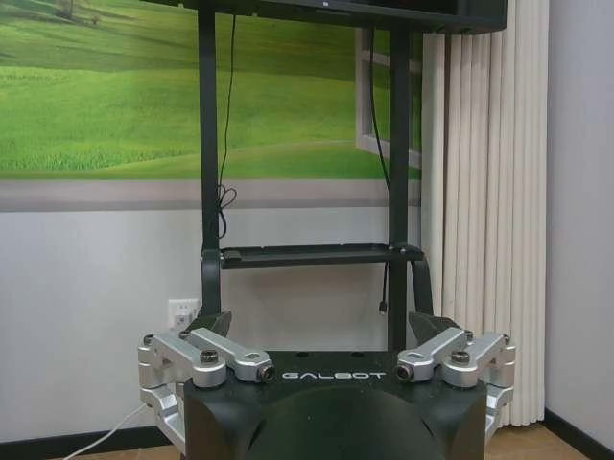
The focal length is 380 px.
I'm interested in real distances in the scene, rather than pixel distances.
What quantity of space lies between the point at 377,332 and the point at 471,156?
59.7 cm

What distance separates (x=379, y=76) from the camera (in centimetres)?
112.7

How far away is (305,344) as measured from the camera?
45.24 inches

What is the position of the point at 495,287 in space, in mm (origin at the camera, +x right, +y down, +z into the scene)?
(562, 159, 1088)

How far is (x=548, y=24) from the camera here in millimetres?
1063

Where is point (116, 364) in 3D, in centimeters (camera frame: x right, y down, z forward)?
(-52.3, 37.4, 105.4)

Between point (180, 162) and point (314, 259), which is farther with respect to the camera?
point (180, 162)

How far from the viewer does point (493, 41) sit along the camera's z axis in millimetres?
1039

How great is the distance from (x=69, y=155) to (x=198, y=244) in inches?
16.02

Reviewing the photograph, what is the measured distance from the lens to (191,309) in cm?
107.0

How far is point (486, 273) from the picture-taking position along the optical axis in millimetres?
1083

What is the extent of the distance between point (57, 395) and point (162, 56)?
38.48 inches

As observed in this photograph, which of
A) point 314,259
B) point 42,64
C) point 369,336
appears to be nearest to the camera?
point 314,259

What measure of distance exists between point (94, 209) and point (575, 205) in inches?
52.36

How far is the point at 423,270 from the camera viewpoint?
3.090 feet

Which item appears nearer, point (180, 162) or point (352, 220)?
point (180, 162)

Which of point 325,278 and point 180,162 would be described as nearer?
point 180,162

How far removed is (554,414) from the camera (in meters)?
1.133

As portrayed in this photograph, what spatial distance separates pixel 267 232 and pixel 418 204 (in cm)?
48.0

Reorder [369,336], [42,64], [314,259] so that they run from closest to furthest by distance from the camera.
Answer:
[314,259], [42,64], [369,336]

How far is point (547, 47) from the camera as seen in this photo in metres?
1.067

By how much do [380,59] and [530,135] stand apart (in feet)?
1.599

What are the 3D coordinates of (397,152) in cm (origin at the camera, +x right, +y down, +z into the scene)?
(26.3, -22.0, 103.6)
